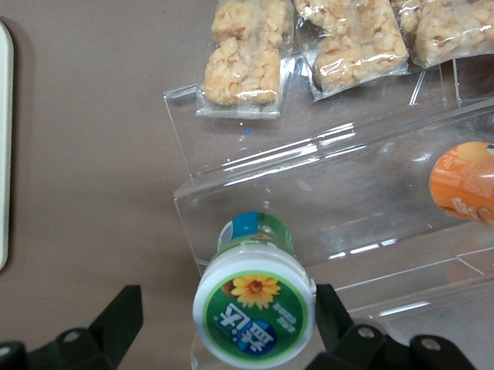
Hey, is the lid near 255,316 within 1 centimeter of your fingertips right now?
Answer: Nope
